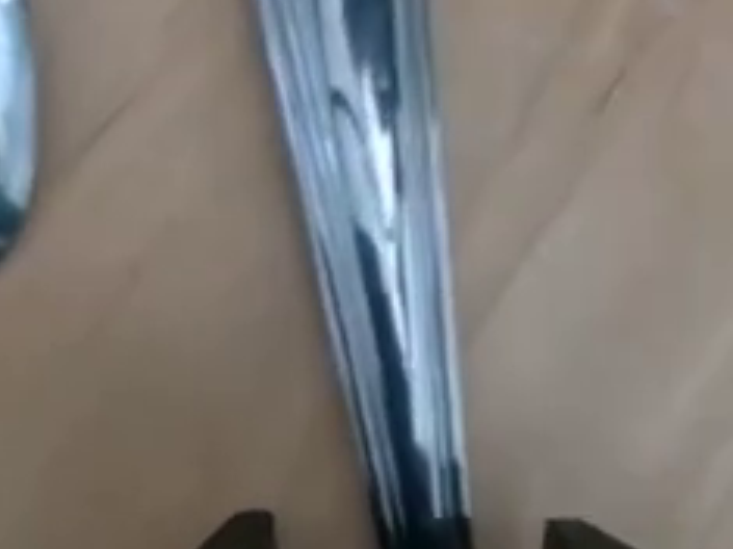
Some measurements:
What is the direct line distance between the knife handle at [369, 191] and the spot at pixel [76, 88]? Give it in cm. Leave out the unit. 2.6
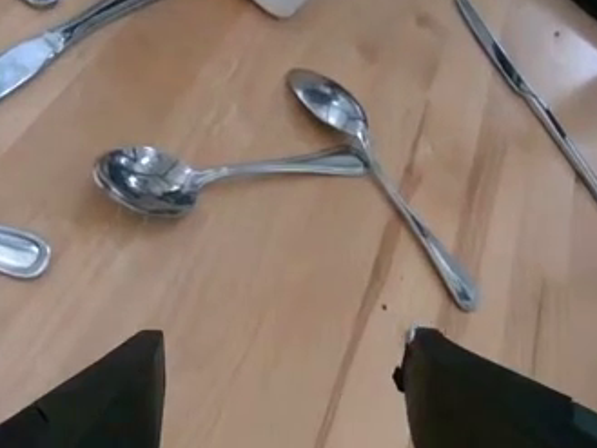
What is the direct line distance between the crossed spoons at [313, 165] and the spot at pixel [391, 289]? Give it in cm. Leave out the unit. 8.2
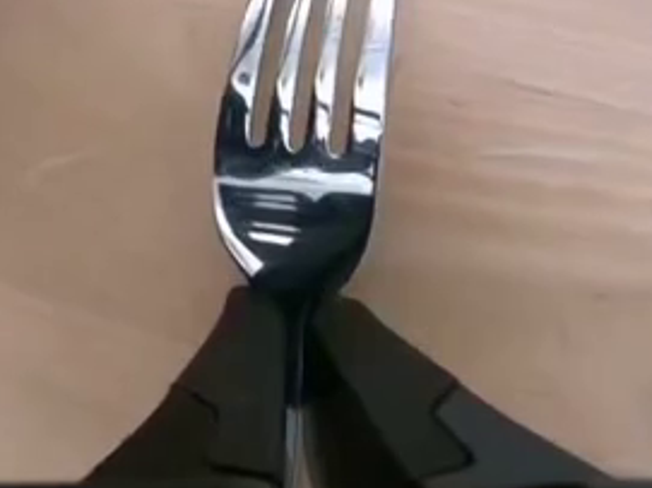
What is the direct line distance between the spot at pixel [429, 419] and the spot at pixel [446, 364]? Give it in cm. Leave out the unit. 3.2
